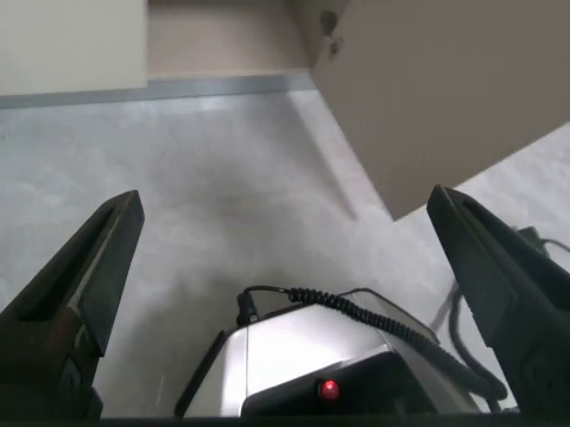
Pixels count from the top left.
What is the distance between the camera and pixel (x=5, y=227)? 71.1cm
Where along the depth axis is pixel (x=217, y=222), counting from the camera? 85.6cm
camera to pixel (x=157, y=279) distance pls 77.3cm
How far is pixel (x=147, y=80) from me, looking through this camera? 77.1cm
What's the distance between pixel (x=147, y=80) and pixel (x=5, y=227)? 40.1cm
From this vantage point, how far off is pixel (x=179, y=44)? 83.1cm
For this image, determine the depth of pixel (x=176, y=216). 83.1cm
how far apart pixel (x=217, y=222) and pixel (x=179, y=44) 39.6cm
